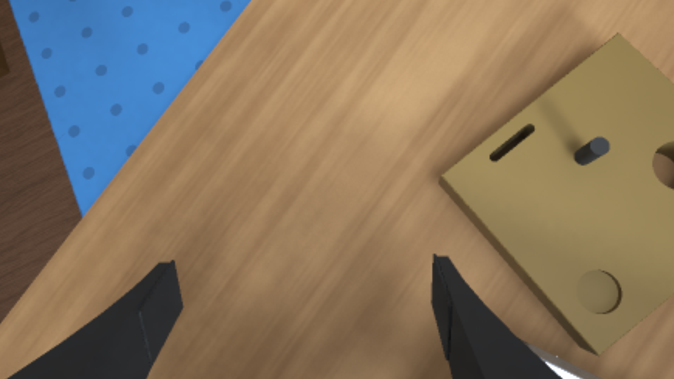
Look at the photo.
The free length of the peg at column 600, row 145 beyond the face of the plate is 0.02 m.
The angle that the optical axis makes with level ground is 77 degrees.
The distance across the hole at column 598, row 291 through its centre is 0.02 m.
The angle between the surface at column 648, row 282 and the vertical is 90 degrees.
